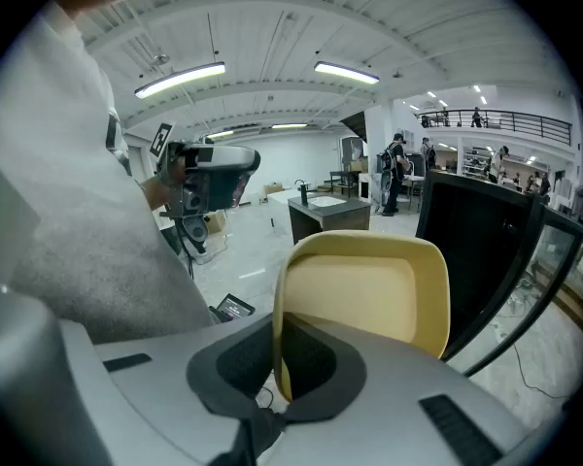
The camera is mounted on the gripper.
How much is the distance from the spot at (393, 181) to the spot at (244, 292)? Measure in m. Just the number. 3.501
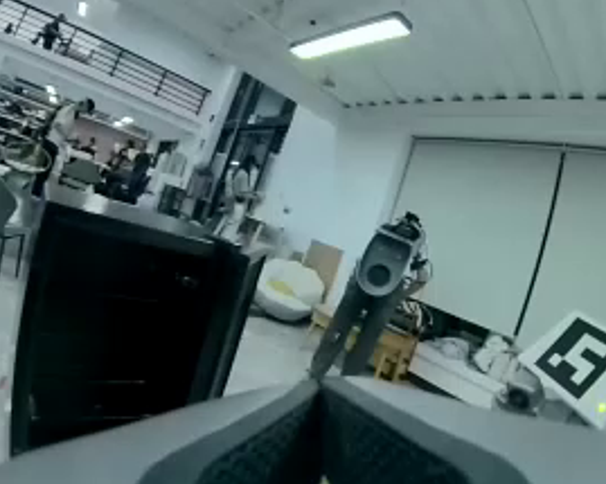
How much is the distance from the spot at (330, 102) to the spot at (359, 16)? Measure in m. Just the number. 1.896
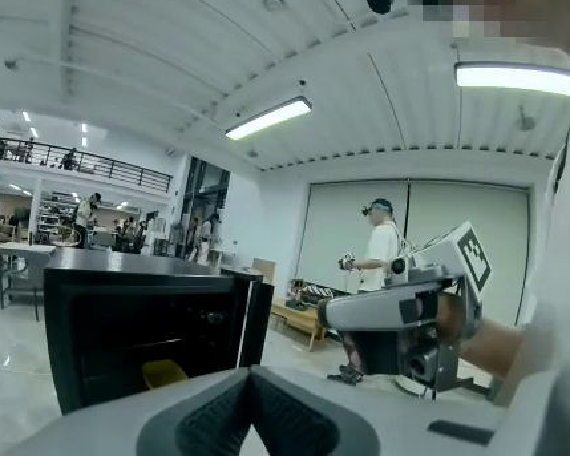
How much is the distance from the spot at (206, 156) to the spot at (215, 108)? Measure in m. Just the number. 1.164
